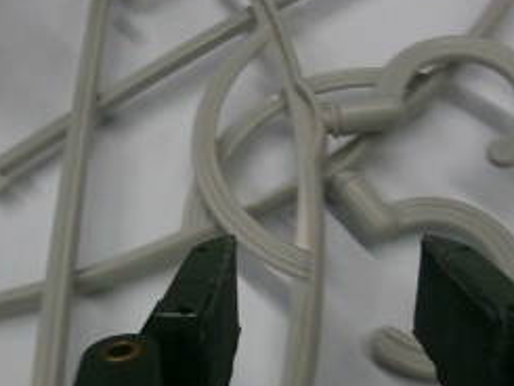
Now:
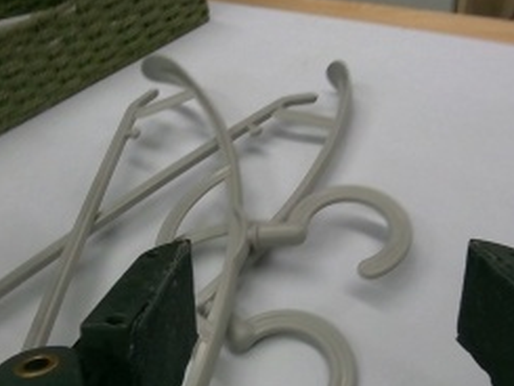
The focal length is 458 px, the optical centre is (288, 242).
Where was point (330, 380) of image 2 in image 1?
hidden
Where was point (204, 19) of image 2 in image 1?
out of view
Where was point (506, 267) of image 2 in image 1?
on the gripper
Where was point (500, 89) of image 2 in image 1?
out of view
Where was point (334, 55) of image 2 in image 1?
out of view
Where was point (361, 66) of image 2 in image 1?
out of view
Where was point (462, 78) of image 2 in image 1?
out of view
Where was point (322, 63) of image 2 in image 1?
out of view
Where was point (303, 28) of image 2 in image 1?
out of view
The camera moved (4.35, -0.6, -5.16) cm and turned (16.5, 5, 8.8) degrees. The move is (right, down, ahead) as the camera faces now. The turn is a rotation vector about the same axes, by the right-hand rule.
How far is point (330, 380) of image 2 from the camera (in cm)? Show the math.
Match in image 1: hidden, so can't triangulate
Estimated depth ≈ 19.4 cm
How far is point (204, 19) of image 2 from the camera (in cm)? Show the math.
Match in image 1: out of view, so can't triangulate
Estimated depth ≈ 51.3 cm
